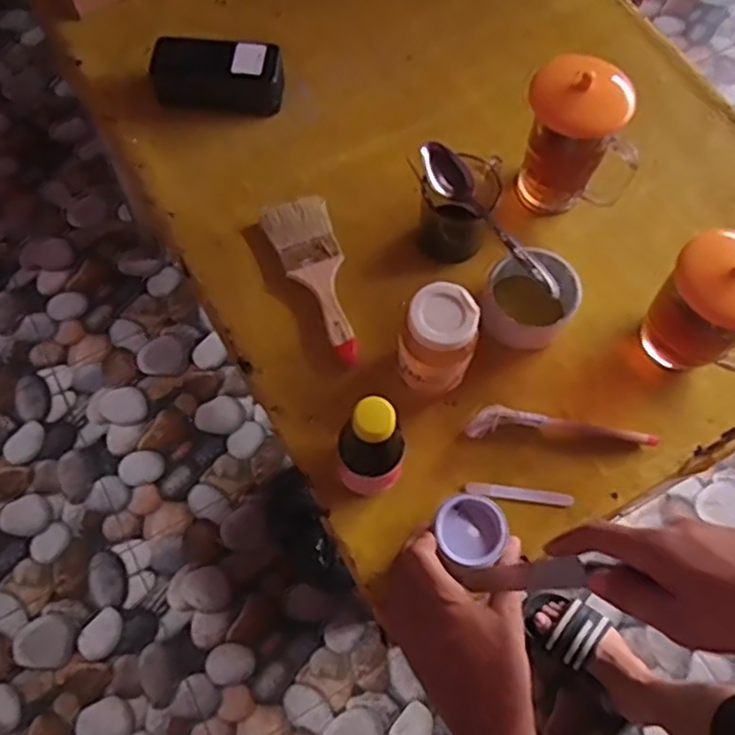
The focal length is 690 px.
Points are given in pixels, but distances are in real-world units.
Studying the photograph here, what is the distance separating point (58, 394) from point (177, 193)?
0.82m

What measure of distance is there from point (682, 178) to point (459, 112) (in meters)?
0.24

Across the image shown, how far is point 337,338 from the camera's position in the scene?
2.070ft

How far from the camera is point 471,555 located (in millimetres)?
519

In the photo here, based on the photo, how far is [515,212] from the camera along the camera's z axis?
69.8cm

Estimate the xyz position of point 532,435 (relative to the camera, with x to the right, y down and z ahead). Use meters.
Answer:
(0.142, 0.059, 0.592)

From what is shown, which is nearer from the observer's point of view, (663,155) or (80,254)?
(663,155)

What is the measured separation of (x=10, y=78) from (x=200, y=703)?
4.796 feet

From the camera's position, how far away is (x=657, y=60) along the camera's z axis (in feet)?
2.46

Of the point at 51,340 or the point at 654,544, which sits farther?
the point at 51,340

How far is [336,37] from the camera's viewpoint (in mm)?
769

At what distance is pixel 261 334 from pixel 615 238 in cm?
35.7

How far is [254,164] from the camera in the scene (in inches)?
28.03

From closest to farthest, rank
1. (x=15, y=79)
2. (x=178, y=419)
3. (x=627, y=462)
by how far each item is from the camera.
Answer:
(x=627, y=462) < (x=178, y=419) < (x=15, y=79)

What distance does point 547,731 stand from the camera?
1.11 meters

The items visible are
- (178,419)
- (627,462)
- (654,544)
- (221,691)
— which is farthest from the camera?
(178,419)

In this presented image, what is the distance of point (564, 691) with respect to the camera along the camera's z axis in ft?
3.86

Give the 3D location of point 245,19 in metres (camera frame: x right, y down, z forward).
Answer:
(-0.137, -0.389, 0.768)

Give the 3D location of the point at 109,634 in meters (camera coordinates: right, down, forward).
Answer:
(-0.451, 0.466, 1.199)

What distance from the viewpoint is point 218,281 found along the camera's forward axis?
654 millimetres

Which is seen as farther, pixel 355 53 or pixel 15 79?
pixel 15 79

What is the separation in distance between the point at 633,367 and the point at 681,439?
7.4cm

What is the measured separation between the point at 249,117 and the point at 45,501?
0.90 metres
